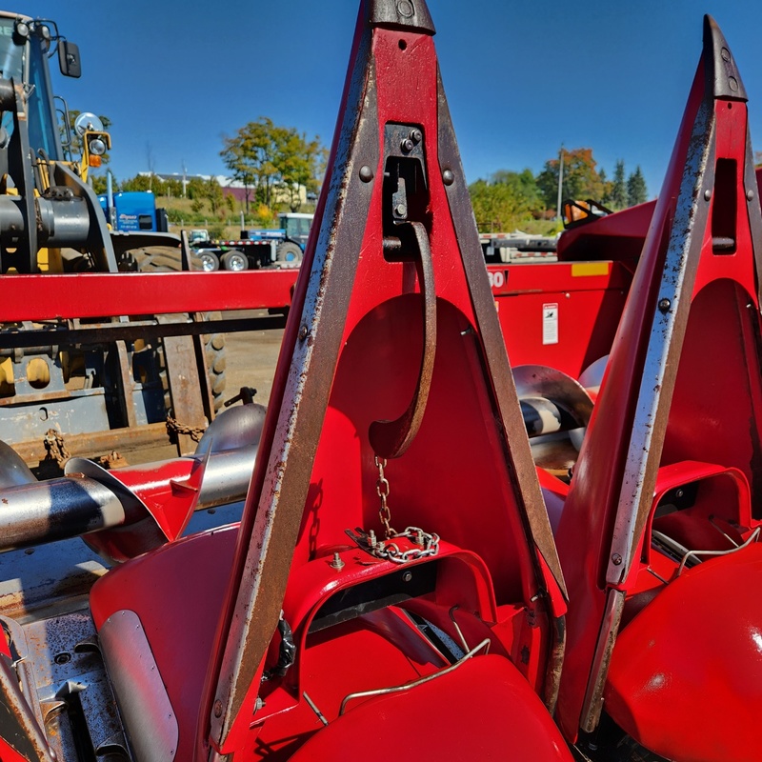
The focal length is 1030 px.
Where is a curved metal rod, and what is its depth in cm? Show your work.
Pixel: (412, 416)
Edge pixels: (397, 456), (422, 224)
Span in pixels = √((422 − 397)² + (456 − 224)²) = 233 px
Real span ≈ 27.3 cm
Distance from the camera = focal length × real span / span in pixels = 1030 × 27.3 / 233 = 120.7 cm
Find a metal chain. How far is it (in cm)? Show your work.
Pixel: (391, 533)
Edge pixels: (373, 456), (411, 560)
Span in pixels = √((411 − 373)² + (560 − 456)²) = 111 px
Real span ≈ 13.8 cm
Distance from the camera = focal length × real span / span in pixels = 1030 × 13.8 / 111 = 128.1 cm
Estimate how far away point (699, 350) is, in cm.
164.3
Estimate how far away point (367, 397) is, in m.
1.369
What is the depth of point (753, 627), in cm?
137.3
